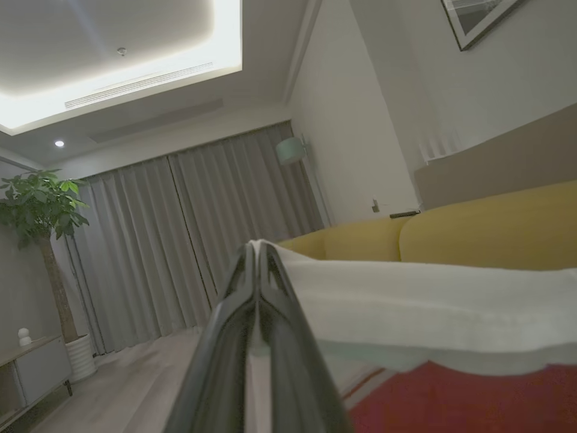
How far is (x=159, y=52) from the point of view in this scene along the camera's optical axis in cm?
226.4

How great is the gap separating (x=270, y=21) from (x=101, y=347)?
3634mm

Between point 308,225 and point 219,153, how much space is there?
135.5 cm

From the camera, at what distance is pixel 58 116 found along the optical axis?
2.371 m

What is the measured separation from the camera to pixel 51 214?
7.874ft

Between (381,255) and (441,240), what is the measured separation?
1.495ft

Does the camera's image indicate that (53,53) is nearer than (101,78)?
Yes

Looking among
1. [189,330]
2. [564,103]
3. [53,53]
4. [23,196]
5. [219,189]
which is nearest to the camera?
[564,103]

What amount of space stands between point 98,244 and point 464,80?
3.556 metres

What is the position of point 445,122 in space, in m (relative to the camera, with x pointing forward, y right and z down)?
(1.738, 0.863, -0.517)

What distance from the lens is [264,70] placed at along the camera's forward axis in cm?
292.5

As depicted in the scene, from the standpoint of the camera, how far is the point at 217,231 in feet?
11.066

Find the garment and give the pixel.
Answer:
(442, 313)

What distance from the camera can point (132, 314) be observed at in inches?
122.15

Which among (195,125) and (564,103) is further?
(195,125)

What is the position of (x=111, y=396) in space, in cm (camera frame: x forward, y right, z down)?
(182.8, -122.1, 125.2)

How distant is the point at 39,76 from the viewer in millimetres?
2006

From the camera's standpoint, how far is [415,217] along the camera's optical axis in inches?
57.15
